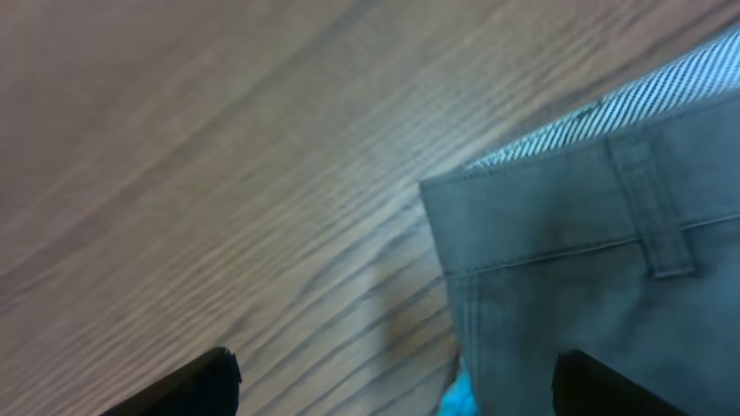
the grey cloth at pixel column 616, row 241 ahead of fingertips along the tool axis: 4.7 cm
the grey cloth at pixel column 616, row 241 offset left or right of the gripper: right 7.2 cm
